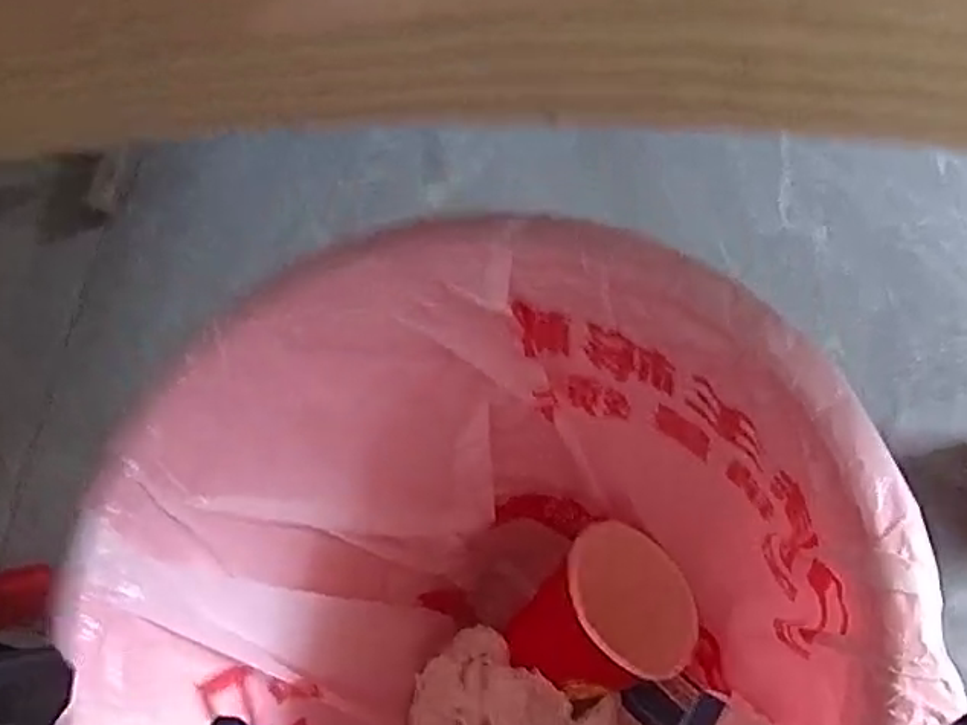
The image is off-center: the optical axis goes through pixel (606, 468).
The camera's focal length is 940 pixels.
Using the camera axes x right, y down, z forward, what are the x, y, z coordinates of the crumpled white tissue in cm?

(-5.6, 10.7, 44.5)

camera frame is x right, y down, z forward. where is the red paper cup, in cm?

(0.1, 5.8, 42.1)

